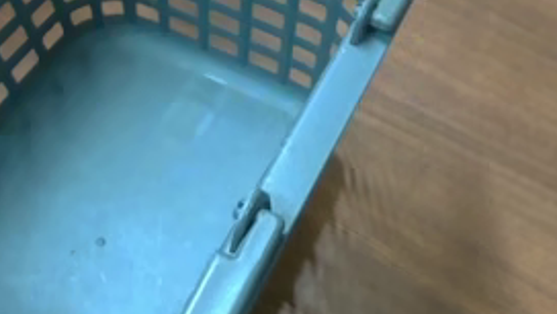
Is the surface at (179, 79) less than 25 centimeters from the camera?
a) Yes
b) No
b)
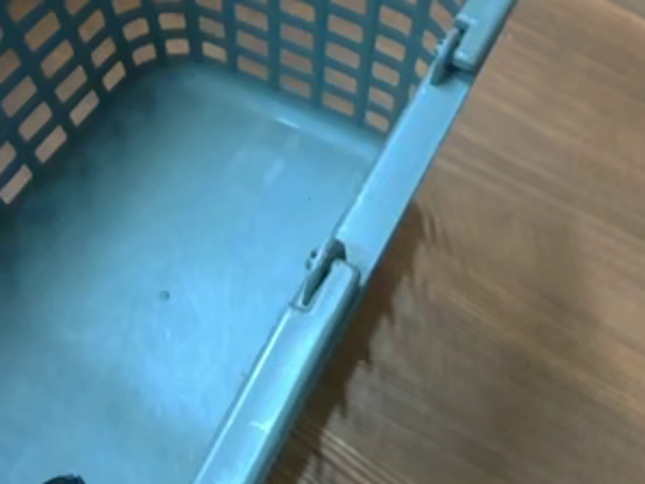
Is the surface at (302, 242) less than 100 centimeters from the camera?
a) Yes
b) No
a)
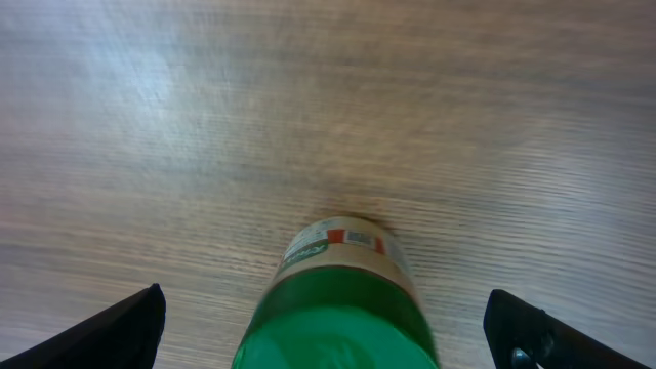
Is the surface at (152, 177) less than 40 centimeters from the camera?
a) Yes
b) No
a)
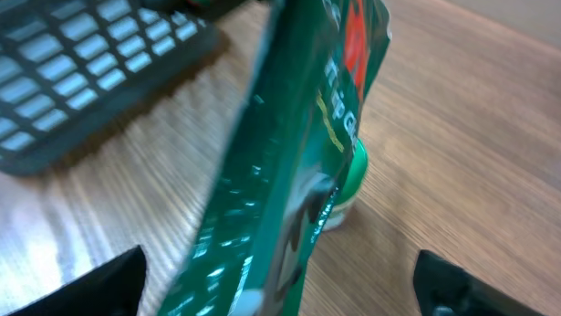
Is the surface at (535, 258) less than 10 centimeters from the camera?
a) Yes
b) No
b)
